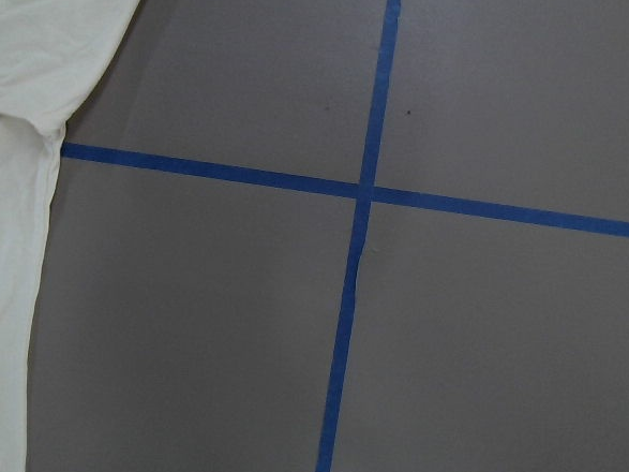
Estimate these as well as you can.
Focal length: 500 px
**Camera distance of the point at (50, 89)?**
311 millimetres

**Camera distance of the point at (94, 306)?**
327 millimetres

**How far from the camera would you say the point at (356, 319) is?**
331 millimetres

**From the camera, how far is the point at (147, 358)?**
328 millimetres

